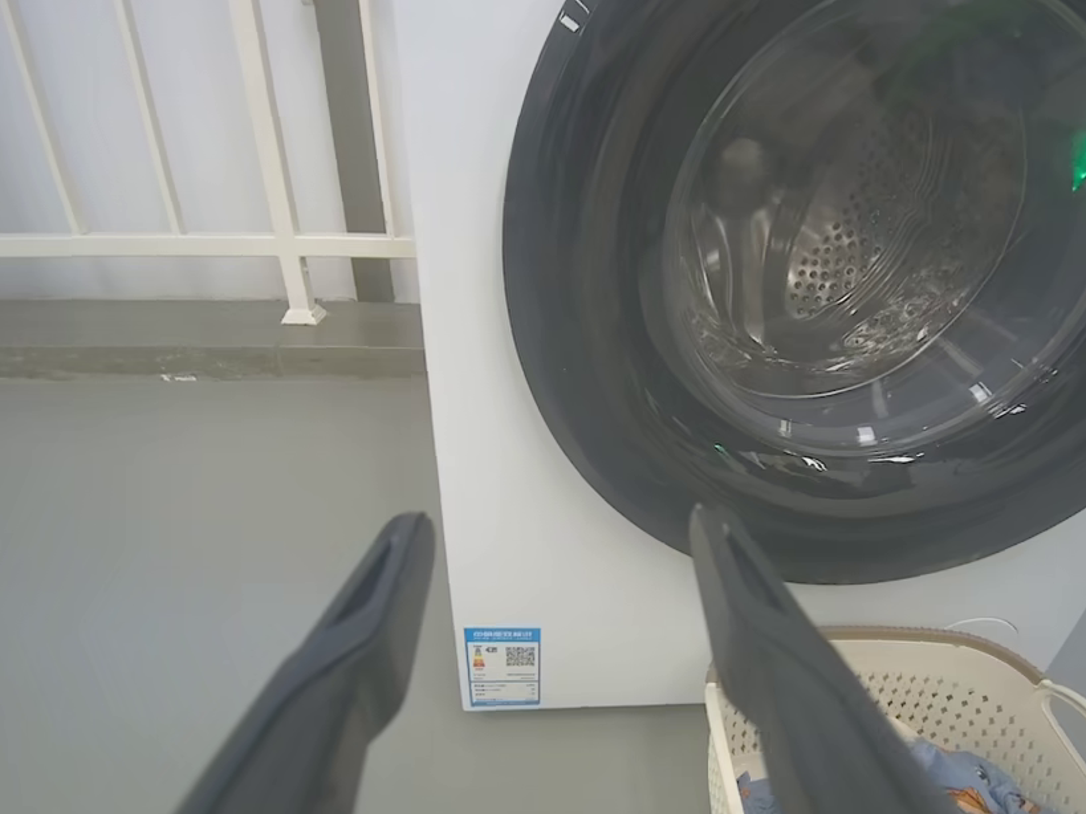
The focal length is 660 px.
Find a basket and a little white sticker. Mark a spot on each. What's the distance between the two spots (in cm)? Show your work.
Basket: at (972, 697), depth ≈ 55.1 cm
Little white sticker: at (501, 660), depth ≈ 55.0 cm
Difference across the image ≈ 39.8 cm
Depth difference = 55.1 − 55.0 = 0.1 cm
Distance = √(difference across the image² + depth difference²) = √(39.8² + 0.1²) = 39.8 cm
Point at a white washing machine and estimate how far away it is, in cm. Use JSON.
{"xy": [866, 200], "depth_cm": 42.9}
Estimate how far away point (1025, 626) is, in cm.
59.1
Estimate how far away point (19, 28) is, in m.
0.87
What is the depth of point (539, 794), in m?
0.55
